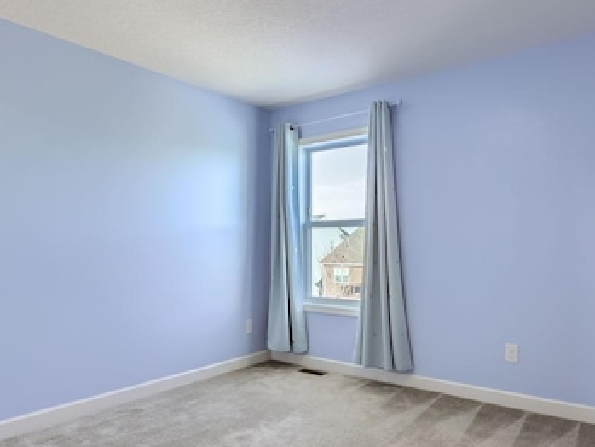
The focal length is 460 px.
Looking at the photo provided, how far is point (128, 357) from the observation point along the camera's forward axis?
128 inches

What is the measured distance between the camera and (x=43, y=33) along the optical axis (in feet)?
9.39

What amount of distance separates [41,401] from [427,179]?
9.89 feet

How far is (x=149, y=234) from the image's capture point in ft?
11.3

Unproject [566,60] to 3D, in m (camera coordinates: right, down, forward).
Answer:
(1.74, -1.05, 2.93)

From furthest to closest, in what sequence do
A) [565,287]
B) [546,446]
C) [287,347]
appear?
[287,347] > [565,287] > [546,446]

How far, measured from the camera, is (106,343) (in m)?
3.13

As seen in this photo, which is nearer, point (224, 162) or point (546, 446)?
point (546, 446)

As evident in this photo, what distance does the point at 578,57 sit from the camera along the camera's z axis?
9.47ft

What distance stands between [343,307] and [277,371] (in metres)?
0.80

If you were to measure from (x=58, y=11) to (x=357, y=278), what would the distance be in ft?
9.46

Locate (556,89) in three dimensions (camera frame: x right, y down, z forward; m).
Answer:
(1.69, -0.87, 2.96)

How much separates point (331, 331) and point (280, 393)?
2.69 feet

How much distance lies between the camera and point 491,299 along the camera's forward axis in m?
3.16

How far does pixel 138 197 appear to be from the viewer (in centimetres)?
337

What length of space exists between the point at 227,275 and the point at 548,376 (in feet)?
8.43

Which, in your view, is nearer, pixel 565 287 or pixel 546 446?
pixel 546 446

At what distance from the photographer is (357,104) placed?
3906mm

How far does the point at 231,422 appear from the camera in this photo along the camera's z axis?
2.82 meters

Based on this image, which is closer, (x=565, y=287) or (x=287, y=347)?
(x=565, y=287)

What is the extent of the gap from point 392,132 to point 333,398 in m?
2.10

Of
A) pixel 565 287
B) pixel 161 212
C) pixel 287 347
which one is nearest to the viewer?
pixel 565 287

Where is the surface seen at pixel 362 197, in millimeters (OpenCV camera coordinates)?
(574, -229, 4009)
